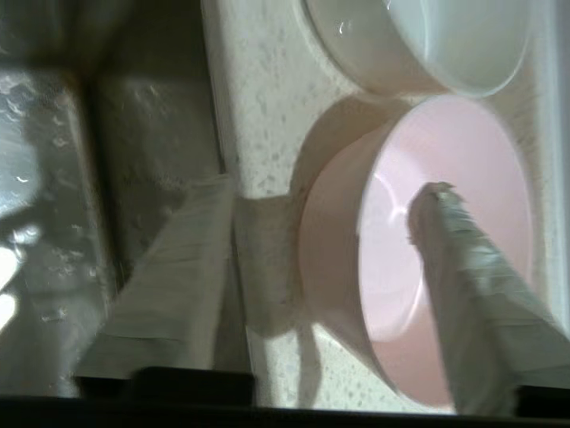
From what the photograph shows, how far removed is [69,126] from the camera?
31.8 centimetres

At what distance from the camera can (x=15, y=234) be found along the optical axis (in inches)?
11.61

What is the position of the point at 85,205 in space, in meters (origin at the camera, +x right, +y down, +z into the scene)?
(-0.172, -0.007, 0.330)

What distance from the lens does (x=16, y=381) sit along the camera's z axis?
295 mm

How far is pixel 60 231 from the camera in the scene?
0.316 m

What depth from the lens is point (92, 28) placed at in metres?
0.235

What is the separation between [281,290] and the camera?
17.2cm

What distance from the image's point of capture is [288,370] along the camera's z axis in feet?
0.564

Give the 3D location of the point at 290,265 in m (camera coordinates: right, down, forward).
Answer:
(0.003, 0.023, 0.175)

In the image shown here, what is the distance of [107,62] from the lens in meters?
0.247

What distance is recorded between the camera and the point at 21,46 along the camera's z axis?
254mm
